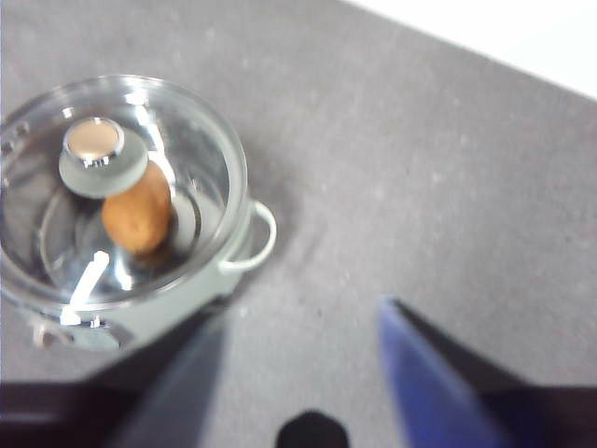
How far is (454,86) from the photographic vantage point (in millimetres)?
666

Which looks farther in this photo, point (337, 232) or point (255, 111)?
point (255, 111)

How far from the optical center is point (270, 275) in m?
0.495

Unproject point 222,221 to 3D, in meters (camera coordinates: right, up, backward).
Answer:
(-0.075, 0.001, -0.377)

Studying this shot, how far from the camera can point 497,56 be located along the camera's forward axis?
2.310 feet

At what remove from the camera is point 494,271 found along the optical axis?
1.719 feet

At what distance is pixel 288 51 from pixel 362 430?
54.5 cm

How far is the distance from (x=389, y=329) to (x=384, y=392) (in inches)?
14.38

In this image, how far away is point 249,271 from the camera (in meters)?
0.495

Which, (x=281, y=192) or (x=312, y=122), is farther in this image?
(x=312, y=122)

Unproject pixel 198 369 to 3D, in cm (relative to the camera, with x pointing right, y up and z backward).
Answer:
(-2.5, -3.5, -10.0)

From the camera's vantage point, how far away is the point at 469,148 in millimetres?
610

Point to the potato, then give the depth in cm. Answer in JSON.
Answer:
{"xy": [137, 217], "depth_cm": 40.3}

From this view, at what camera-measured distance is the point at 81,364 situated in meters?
0.433

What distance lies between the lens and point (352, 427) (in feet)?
1.409

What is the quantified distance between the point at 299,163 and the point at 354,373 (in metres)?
0.277

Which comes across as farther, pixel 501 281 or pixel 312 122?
pixel 312 122

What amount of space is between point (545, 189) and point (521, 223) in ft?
0.236
